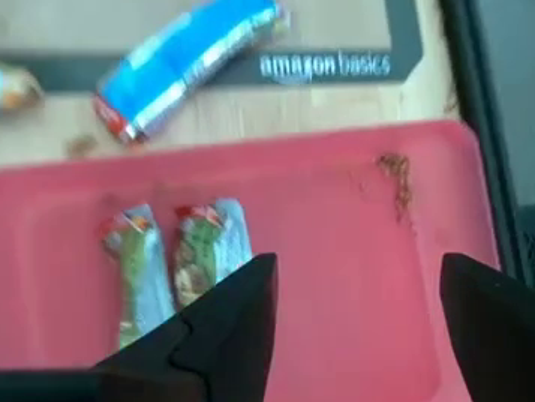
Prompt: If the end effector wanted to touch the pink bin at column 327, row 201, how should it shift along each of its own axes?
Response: 0.2 cm to the left, 6.1 cm down and 19.3 cm forward

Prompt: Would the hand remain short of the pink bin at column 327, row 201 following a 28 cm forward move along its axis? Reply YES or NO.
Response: NO

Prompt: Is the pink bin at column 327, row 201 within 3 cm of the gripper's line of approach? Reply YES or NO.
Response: NO

